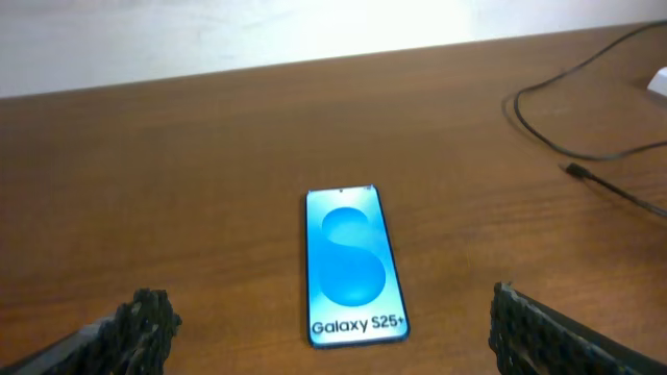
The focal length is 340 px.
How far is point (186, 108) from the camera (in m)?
0.49
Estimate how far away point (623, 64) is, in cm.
55.2
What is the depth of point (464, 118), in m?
0.45
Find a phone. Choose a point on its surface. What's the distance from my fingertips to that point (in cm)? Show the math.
Where the fingertips would meet: at (331, 307), depth ≈ 9.5 cm
Phone: at (357, 313), depth ≈ 25.7 cm
Ahead = object depth - fingertip depth = 25.7 - 9.5 = 16.2 cm
Right of the fingertips ≈ 1.9 cm
Down from the fingertips ≈ 6.1 cm
Distance = sqrt(ahead^2 + right^2 + down^2) = sqrt(16.2^2 + 1.9^2 + 6.1^2) = 17.4 cm
